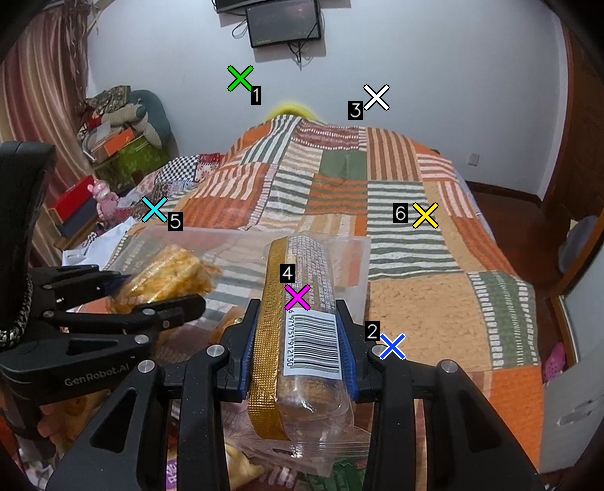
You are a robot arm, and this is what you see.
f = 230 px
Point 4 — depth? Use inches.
4.0 inches

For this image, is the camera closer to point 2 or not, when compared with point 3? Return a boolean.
true

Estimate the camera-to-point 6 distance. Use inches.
14.1 inches

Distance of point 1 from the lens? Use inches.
43.7 inches

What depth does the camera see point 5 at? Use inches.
19.3 inches

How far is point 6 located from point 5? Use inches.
23.0 inches

